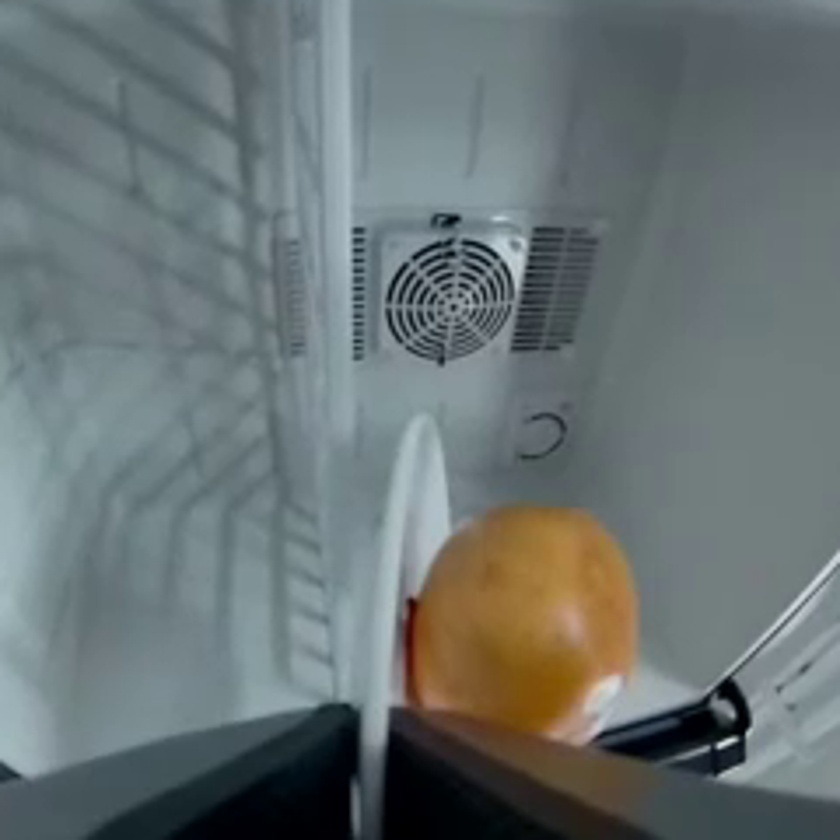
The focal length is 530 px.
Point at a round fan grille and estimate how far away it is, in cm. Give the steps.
Location: (449, 299)
Edges: (403, 347), (494, 255)
Apparent size = sqrt((494 - 403)**2 + (347 - 255)**2) = 129 px
Actual size ~ 8.0 cm
Depth = focal length * actual size / apparent size = 530 * 8.0 / 129 = 32.9 cm
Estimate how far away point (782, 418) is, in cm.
23.0
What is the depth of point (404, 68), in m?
0.229
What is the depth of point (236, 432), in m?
0.363
